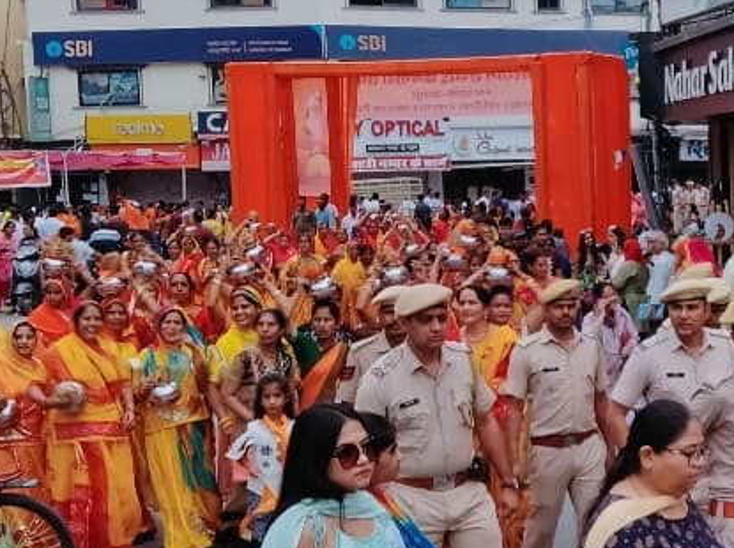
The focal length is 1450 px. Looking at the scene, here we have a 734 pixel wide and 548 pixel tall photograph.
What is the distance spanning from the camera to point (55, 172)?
36861 millimetres

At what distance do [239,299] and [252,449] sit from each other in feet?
3.31

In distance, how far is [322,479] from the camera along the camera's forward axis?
3590 mm

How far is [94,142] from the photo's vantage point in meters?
40.2

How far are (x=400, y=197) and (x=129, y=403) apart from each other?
23.8m

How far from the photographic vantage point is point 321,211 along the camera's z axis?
20.4 meters

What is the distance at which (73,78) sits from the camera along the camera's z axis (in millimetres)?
41063

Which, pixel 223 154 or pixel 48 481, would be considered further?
pixel 223 154

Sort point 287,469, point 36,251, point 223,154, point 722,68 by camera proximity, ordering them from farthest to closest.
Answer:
1. point 223,154
2. point 36,251
3. point 722,68
4. point 287,469

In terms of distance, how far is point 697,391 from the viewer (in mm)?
5240

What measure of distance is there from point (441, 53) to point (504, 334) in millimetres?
34552

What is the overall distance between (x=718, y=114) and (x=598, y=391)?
35.9 feet

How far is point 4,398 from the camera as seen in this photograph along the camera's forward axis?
7.83 metres

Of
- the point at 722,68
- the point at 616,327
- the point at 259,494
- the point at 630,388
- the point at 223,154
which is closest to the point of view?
the point at 630,388

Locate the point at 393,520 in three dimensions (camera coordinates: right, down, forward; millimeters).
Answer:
(71, 658, 3860)

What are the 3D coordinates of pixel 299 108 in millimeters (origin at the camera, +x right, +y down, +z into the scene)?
(-866, -2128, 18699)

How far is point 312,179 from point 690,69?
4.97 meters

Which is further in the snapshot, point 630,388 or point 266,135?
point 266,135

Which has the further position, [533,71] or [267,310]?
[533,71]

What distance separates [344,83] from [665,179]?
21.6 feet

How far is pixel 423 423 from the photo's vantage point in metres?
5.63

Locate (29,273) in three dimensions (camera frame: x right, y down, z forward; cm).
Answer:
(-445, -1, 1904)

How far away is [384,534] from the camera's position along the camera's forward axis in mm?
3684
